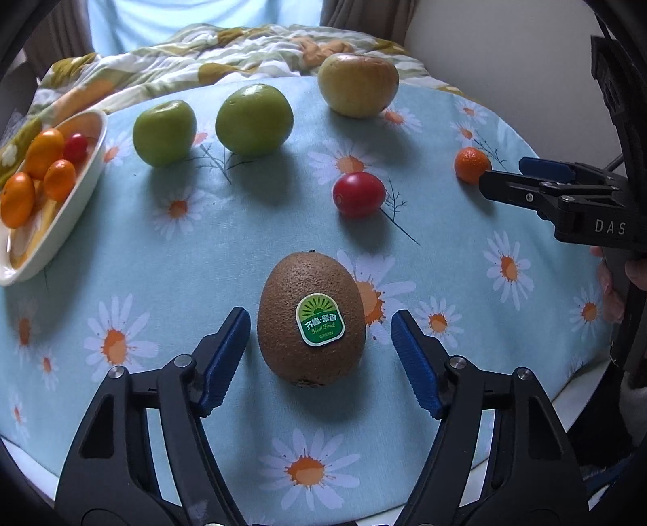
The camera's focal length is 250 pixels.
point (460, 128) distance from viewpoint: 9 inches
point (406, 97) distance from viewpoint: 10 inches
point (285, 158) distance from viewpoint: 7 inches
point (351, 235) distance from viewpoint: 6 inches
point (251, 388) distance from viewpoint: 4 inches
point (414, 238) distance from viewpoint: 6 inches
